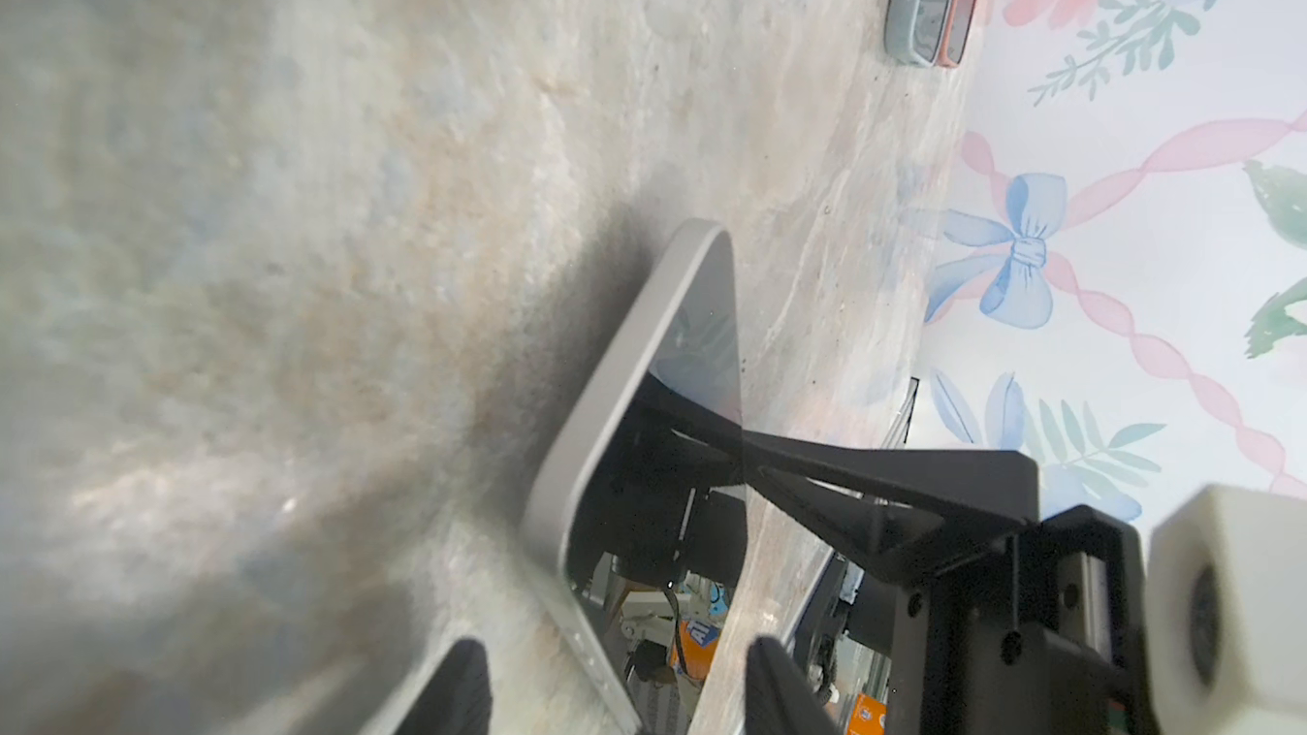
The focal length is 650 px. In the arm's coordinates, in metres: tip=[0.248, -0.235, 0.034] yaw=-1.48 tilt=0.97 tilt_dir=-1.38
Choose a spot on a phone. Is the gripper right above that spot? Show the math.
Phone: at (642, 621)
Spot straight below the gripper: (476, 592)
Offset right in the image ≈ 0.028 m
Offset up in the image ≈ -0.022 m
Image right, in the arm's axes = (cos(yaw), sin(yaw)) = (cos(-1.48), sin(-1.48)) = (0.091, -0.996)
Image up, in the arm's axes = (-sin(yaw), cos(yaw)) = (0.996, 0.091)
Move = offset right × image right + offset up × image up = 0.028 × (0.091, -0.996) + (-0.022) × (0.996, 0.091) = (-0.019, -0.030) m
Target = tip + move = (0.248, -0.235) + (-0.019, -0.030) = (0.229, -0.265) m
Length of the move = √((-0.019)² + (-0.030)²) = 0.036 m
Lined up (within 0.02 m)? 0.036 ≥ 0.02, so no
